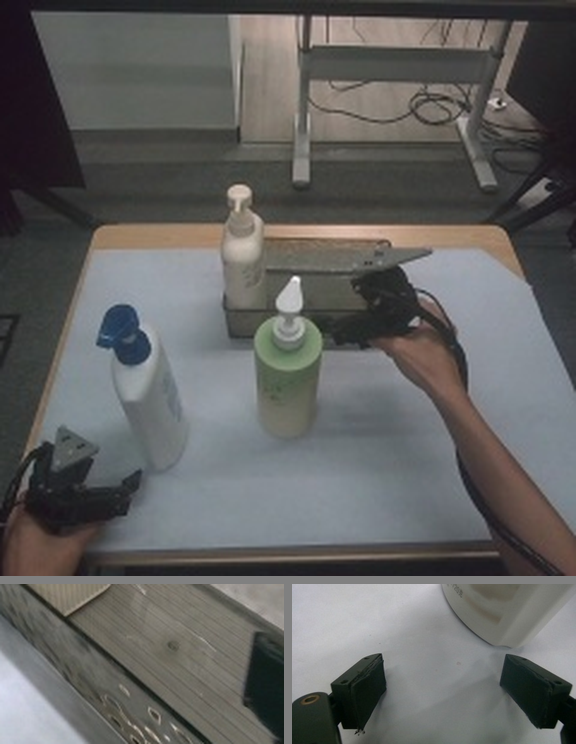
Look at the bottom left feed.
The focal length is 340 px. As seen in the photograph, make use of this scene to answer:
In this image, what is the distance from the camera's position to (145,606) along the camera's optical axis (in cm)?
27.4

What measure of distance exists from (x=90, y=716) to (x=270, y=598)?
15.9 centimetres

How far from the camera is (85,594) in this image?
25.6 cm

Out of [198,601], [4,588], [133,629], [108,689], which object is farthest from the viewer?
[198,601]

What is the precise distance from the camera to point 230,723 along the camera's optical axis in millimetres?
234

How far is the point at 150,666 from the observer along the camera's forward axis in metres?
0.25

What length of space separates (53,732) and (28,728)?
16mm

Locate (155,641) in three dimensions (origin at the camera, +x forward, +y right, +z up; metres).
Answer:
(0.258, 0.009, 0.017)

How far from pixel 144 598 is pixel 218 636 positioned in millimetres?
65

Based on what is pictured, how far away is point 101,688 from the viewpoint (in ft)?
0.62

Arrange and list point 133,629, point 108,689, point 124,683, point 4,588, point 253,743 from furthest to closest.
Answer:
point 133,629
point 253,743
point 4,588
point 108,689
point 124,683

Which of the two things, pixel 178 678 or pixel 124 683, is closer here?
pixel 124 683

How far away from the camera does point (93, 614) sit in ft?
0.86

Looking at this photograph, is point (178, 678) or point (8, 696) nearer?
point (8, 696)

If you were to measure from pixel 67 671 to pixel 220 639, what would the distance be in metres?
0.12

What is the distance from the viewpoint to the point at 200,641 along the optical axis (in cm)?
26.3

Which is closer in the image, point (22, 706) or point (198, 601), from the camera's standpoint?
point (22, 706)

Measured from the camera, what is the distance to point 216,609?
280 millimetres

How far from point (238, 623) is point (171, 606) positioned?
51mm

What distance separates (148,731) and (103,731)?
0.05m

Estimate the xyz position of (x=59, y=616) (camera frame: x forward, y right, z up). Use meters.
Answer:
(0.166, -0.042, 0.024)

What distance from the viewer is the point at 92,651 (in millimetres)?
163

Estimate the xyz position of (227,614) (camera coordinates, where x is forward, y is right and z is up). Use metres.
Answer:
(0.280, 0.066, 0.040)
